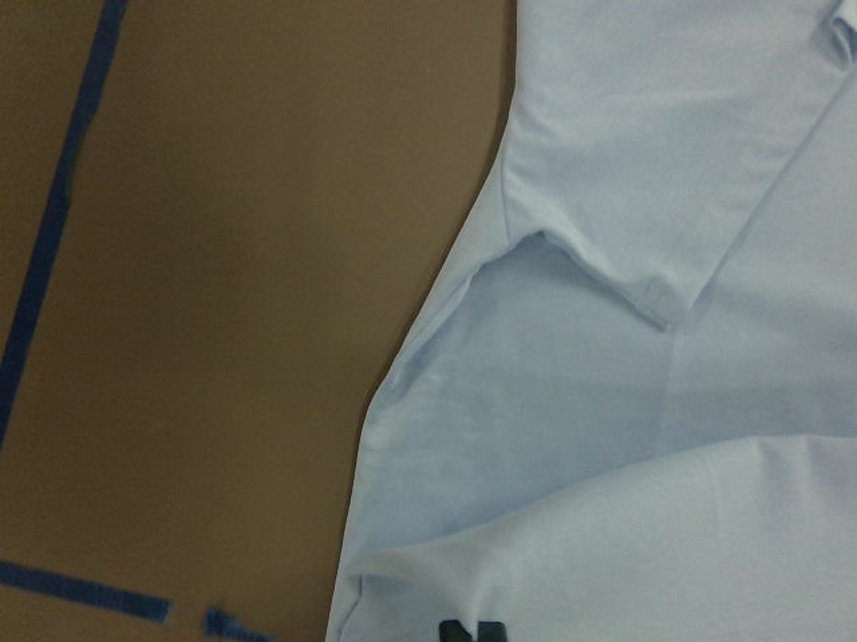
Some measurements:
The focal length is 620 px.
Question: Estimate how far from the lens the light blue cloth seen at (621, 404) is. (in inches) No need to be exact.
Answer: 11 inches

